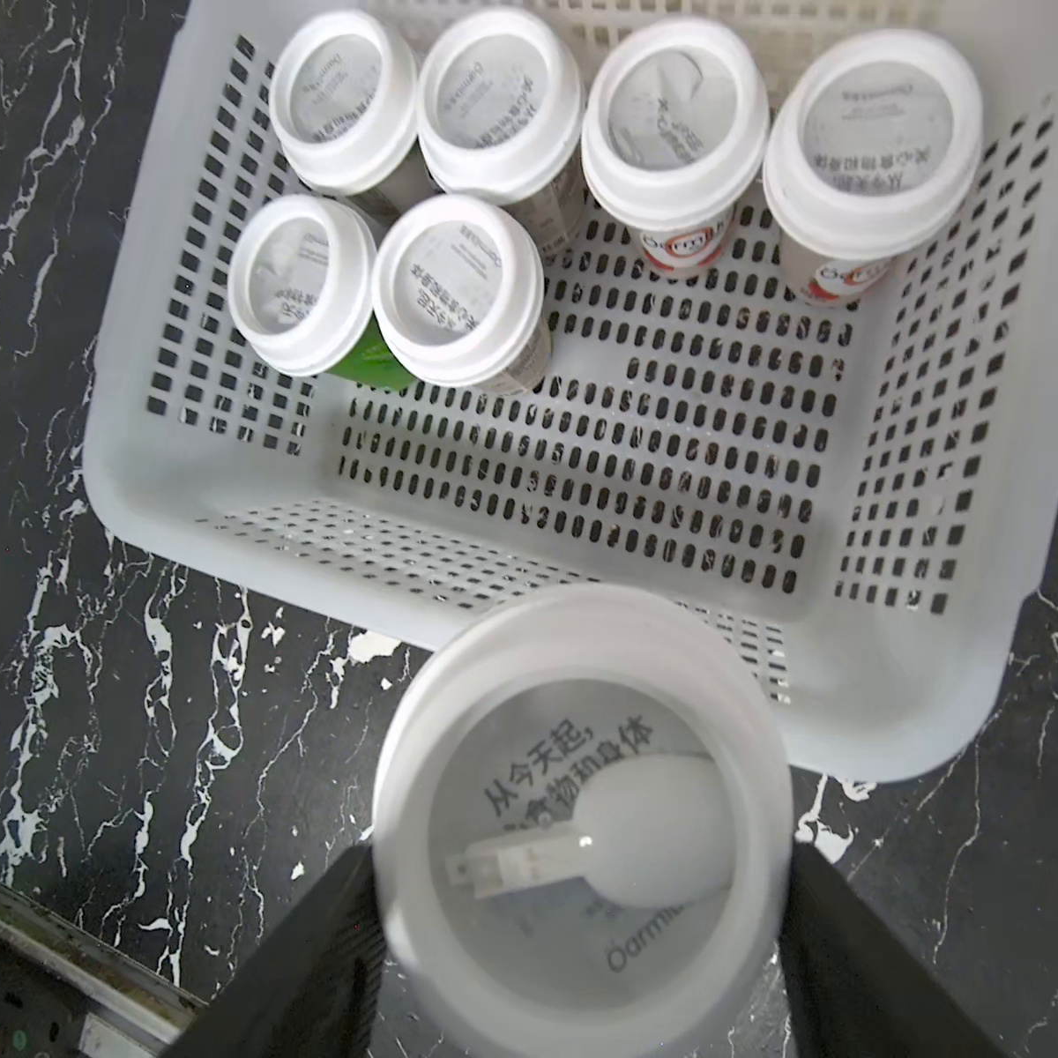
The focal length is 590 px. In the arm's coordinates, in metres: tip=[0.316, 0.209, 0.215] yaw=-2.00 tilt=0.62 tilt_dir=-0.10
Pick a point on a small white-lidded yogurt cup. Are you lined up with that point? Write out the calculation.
Small white-lidded yogurt cup: at (582, 807)
Where the gripper would land, going straight down: (584, 873)
Error right in the image ≈ 0.002 m
Error up in the image ≈ 0.013 m
Image right, in the arm's axes = (cos(yaw), sin(yaw)) = (cos(-2.00), sin(-2.00)) = (-0.416, -0.909)
Image up, in the arm's axes = (-sin(yaw), cos(yaw)) = (0.909, -0.416)
Move = error right · image right + error up · image up = 0.002 · (-0.416, -0.909) + 0.013 · (0.909, -0.416) = (0.011, -0.007) m
Goal = tip + move = (0.316, 0.209) + (0.011, -0.007) = (0.327, 0.202) m
Distance to move = √(0.011² + (-0.007)²) = 0.013 m
Lined up (within 0.02 m)? 0.013 < 0.02, so yes
